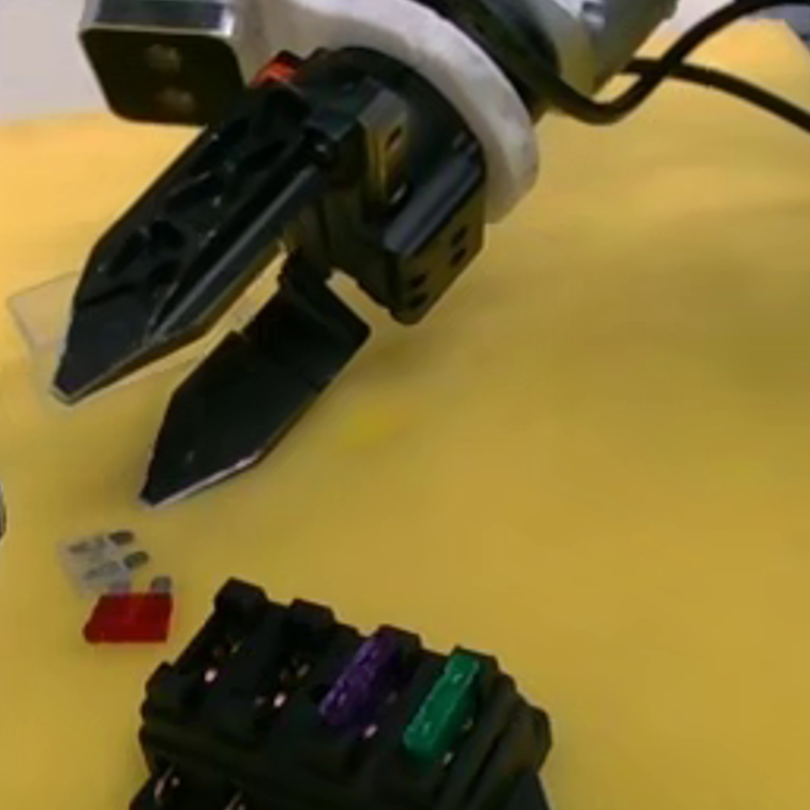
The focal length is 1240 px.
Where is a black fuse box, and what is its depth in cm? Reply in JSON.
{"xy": [345, 770], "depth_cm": 20.1}
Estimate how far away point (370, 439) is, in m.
0.312
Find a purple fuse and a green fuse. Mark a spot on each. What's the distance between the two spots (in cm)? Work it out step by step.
Purple fuse: pixel (364, 676), depth ≈ 20.9 cm
Green fuse: pixel (449, 704), depth ≈ 20.1 cm
Offset in the image plane ≈ 1.4 cm
Depth offset = 20.9 − 20.1 = 0.8 cm
Straight-line distance = √(offset in the image plane² + depth offset²) = √(1.4² + 0.8²) = 1.6 cm
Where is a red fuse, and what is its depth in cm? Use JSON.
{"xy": [127, 613], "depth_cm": 27.4}
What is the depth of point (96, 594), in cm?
28.4
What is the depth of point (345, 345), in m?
0.318
